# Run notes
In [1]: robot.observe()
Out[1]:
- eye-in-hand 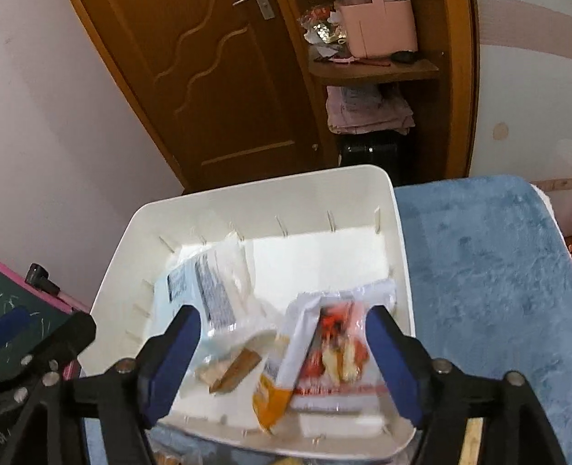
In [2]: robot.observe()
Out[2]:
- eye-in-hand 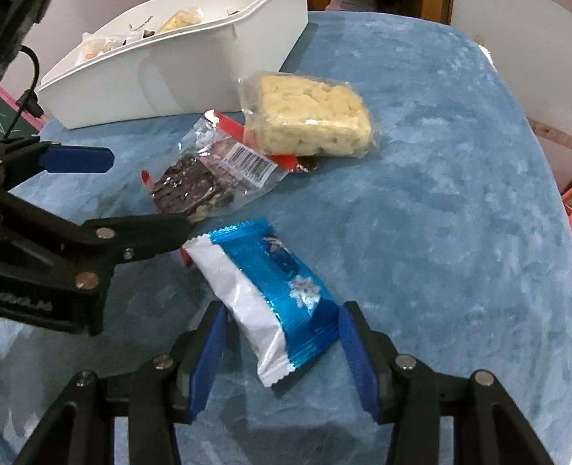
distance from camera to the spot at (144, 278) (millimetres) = 149
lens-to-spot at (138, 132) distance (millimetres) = 224
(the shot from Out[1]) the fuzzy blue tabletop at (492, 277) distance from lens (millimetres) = 228
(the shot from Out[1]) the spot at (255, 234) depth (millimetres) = 345
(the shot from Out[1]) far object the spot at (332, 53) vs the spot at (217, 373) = spot at (332, 53)
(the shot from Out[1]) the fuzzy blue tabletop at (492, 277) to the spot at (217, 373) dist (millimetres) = 293
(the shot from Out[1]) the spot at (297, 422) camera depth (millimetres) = 201
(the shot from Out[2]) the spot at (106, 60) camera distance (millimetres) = 163
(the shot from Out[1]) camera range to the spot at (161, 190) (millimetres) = 1367
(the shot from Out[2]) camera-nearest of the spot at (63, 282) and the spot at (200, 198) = spot at (63, 282)
